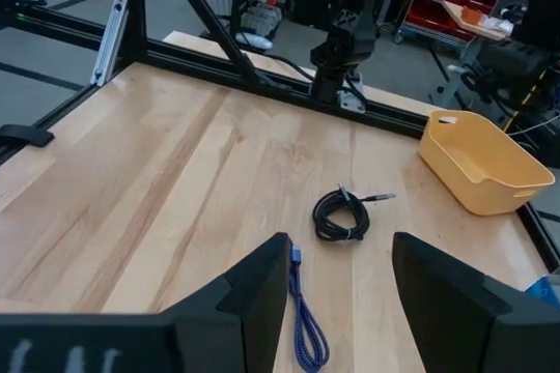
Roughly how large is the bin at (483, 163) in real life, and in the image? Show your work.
Actual size ≈ 19.8 cm
Edges: (427, 121), (524, 204)
Size in the image = sqrt((524 - 427)^2 + (204 - 121)^2) = 128 px
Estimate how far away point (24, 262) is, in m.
0.296
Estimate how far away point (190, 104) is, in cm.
54.5
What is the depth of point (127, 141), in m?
0.443
